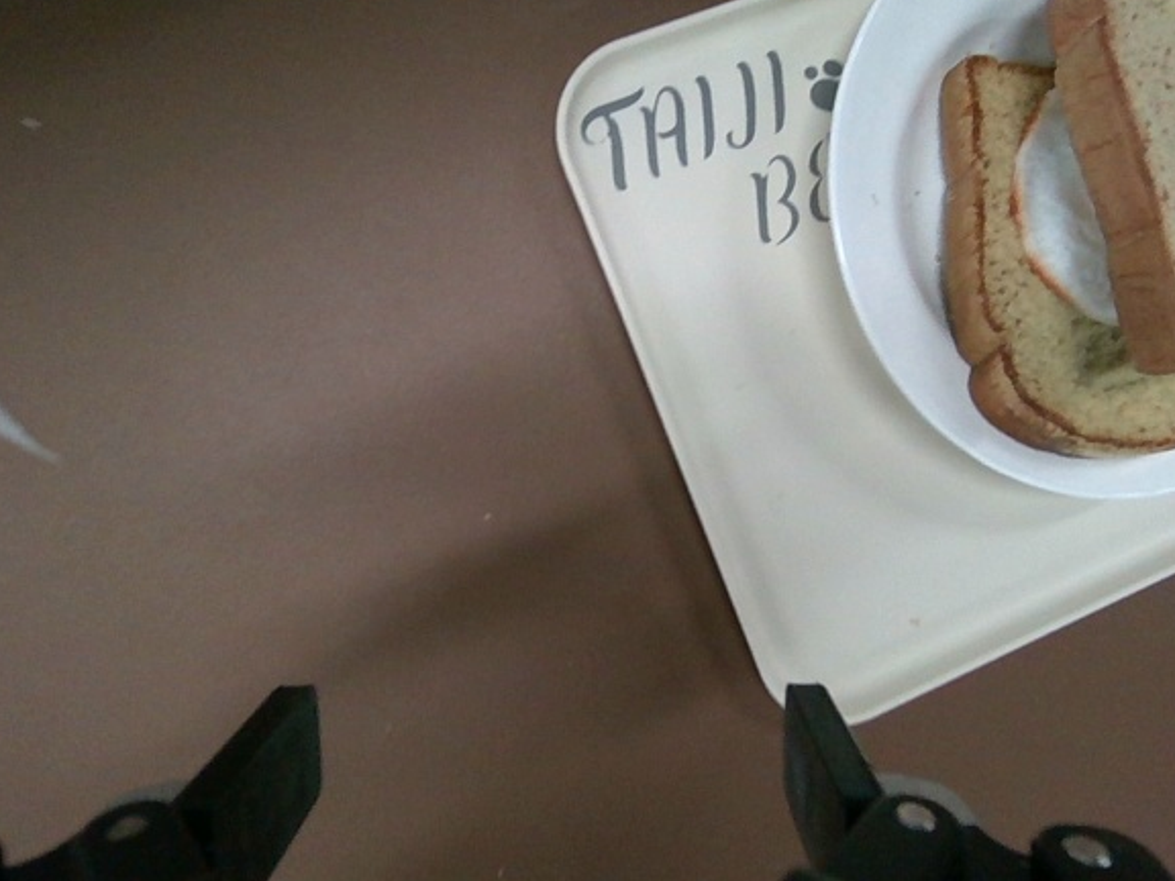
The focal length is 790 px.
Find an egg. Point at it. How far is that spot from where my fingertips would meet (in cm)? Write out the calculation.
Where the fingertips would meet: pixel (554, 701), depth ≈ 16.4 cm
Egg: pixel (1065, 213), depth ≈ 27.0 cm
Forward = object depth - fingertip depth = 27.0 - 16.4 = 10.6 cm
Right of the fingertips ≈ 16.9 cm
Down from the fingertips ≈ -12.8 cm
Total distance = √(forward² + right² + down²) = √(10.6² + 16.9² + (-12.8)²) = 23.7 cm
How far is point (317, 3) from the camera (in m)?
0.27
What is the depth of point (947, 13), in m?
0.28
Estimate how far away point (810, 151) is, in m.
0.29
